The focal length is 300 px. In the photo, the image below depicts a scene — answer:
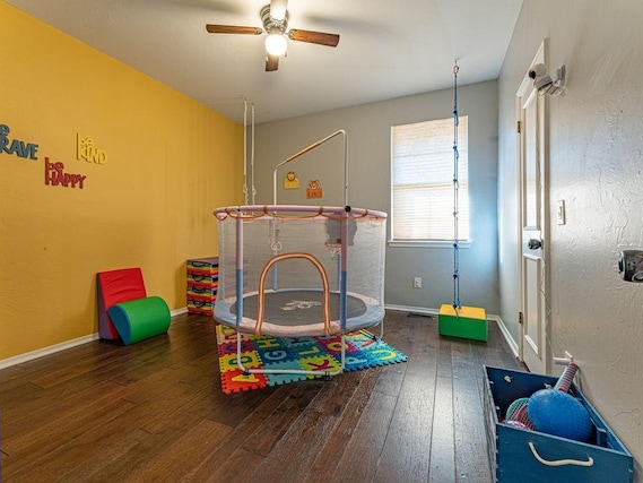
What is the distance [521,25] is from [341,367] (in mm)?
2891

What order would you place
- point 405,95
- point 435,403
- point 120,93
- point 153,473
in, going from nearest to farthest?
point 153,473, point 435,403, point 120,93, point 405,95

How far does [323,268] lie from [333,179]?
2.25 metres

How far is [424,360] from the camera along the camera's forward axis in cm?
230

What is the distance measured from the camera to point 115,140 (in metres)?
2.98

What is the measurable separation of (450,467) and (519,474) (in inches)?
13.9

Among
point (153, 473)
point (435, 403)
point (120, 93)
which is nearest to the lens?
point (153, 473)

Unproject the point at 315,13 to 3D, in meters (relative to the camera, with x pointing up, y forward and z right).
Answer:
(1.78, 2.31, -0.04)

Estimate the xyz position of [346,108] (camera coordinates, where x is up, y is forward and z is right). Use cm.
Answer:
(181, 401, 34)

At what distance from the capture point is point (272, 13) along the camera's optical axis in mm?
2050

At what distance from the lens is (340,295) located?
2087 mm

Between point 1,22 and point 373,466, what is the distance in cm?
371

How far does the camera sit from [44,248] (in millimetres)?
2451

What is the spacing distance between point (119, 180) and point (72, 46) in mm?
1159

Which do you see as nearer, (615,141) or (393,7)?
(615,141)

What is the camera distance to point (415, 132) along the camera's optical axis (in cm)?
364

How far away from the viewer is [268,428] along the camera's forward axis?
152 centimetres

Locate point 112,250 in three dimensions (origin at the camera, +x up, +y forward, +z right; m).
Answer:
(-0.09, 2.96, -2.08)

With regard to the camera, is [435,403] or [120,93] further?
[120,93]

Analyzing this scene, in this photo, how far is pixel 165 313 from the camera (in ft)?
9.51

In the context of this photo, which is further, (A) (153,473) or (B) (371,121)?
(B) (371,121)

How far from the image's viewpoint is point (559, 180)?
150 centimetres

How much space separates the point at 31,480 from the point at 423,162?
3.91 meters
